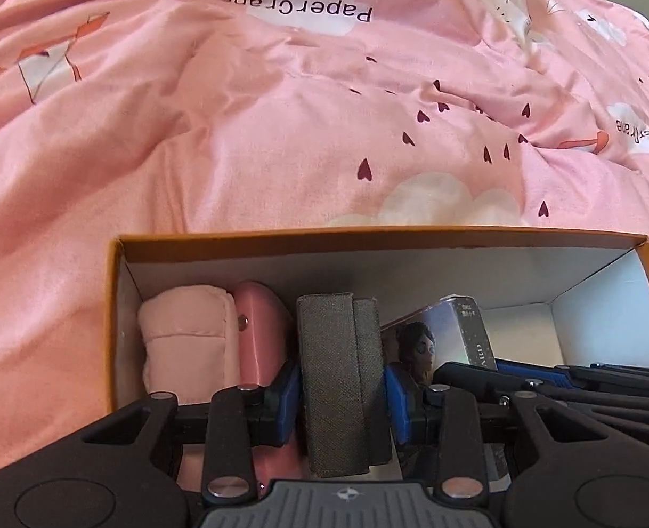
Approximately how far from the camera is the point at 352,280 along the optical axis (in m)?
0.175

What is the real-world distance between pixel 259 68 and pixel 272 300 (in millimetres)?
224

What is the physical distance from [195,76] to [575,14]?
0.929 meters

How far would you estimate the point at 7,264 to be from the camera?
0.163 meters

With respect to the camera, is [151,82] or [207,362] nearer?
[207,362]

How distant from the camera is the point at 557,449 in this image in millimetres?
60

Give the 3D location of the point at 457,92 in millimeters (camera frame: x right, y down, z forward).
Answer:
(126, -167, 343)

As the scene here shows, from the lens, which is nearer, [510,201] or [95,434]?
[95,434]

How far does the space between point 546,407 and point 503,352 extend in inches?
7.98

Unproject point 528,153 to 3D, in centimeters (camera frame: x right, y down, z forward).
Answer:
(18.8, -10.4, 32.6)

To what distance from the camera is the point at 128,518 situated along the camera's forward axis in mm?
48

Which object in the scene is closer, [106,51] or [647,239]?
[647,239]

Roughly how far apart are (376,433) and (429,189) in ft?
0.600

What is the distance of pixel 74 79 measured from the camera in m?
0.223

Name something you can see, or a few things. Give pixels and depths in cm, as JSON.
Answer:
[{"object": "glossy pink case", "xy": [260, 342], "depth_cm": 14.8}, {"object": "grey fabric case", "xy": [338, 378], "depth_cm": 14.3}, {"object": "pale pink pouch", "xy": [182, 336], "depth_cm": 13.4}, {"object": "pink duvet", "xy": [239, 133], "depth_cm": 25.1}, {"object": "orange cardboard box", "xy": [377, 236], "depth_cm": 14.9}]

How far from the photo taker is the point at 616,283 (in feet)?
0.742

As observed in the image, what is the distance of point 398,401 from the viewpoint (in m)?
0.114

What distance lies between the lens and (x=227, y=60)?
28.9cm
